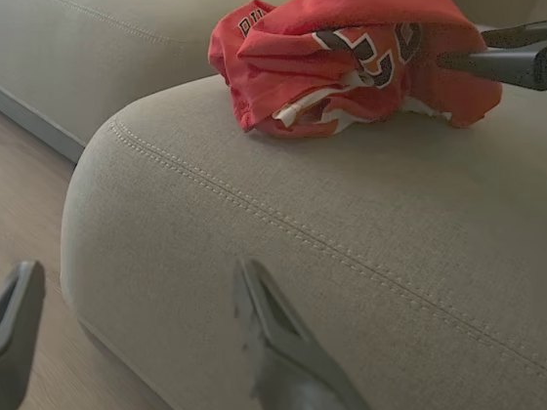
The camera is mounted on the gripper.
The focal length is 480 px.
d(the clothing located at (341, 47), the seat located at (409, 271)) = 17.3 cm
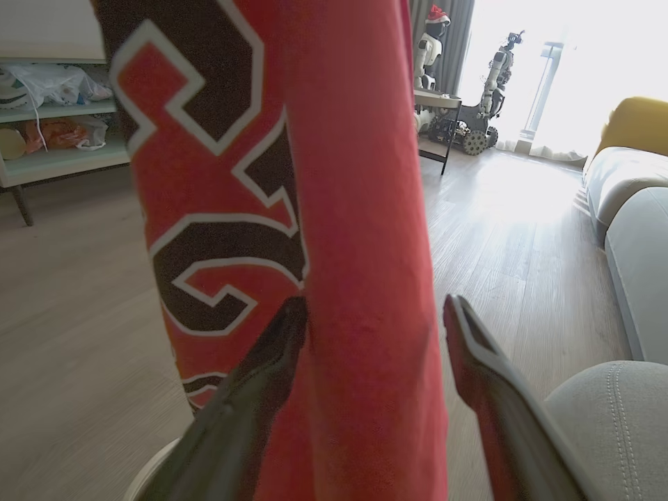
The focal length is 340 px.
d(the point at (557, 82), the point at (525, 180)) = 140.5 cm
